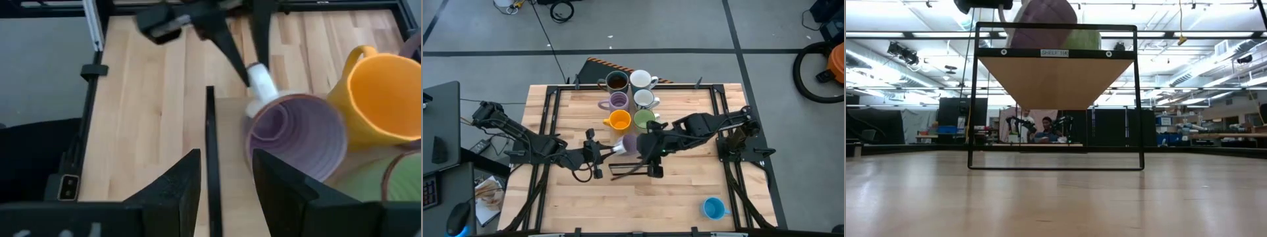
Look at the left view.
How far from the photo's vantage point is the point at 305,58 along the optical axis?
49.8 centimetres

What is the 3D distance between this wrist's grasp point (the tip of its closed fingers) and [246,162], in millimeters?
170

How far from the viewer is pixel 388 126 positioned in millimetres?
225

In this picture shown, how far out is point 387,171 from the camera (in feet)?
0.555

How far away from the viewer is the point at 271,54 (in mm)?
502

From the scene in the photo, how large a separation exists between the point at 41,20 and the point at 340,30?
29.93 inches

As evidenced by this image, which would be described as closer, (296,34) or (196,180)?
(196,180)

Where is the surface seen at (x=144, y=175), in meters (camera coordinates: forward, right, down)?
(0.407, -0.124, 0.107)

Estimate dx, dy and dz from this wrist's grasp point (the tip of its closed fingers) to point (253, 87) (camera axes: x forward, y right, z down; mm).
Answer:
(79, 29, -47)

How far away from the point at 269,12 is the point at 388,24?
21.67 inches

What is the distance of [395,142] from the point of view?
192 mm

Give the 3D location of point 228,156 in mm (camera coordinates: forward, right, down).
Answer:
(274, 26, 47)

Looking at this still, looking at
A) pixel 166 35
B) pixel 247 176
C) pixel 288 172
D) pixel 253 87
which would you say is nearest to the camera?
pixel 288 172

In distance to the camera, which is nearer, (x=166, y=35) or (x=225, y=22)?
(x=225, y=22)

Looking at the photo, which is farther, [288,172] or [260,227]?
[260,227]

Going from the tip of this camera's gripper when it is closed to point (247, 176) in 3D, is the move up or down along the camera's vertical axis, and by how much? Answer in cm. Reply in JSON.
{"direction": "down", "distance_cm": 5.3}

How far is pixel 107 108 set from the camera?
1.492ft

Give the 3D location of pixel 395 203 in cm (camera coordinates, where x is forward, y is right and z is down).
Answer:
(3.6, 3.2, 1.4)

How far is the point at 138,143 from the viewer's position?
16.89 inches

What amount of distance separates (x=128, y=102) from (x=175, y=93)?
105mm

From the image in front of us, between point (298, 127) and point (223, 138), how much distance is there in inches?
4.43

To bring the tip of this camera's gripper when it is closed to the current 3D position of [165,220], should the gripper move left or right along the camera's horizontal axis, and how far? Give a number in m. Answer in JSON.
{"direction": "left", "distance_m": 0.020}

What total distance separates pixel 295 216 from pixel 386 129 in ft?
0.746

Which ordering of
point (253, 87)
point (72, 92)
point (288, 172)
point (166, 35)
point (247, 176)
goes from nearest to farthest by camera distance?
point (288, 172) < point (253, 87) < point (166, 35) < point (247, 176) < point (72, 92)

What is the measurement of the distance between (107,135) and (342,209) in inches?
17.96

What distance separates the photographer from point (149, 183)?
1.321ft

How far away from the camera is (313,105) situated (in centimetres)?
17.6
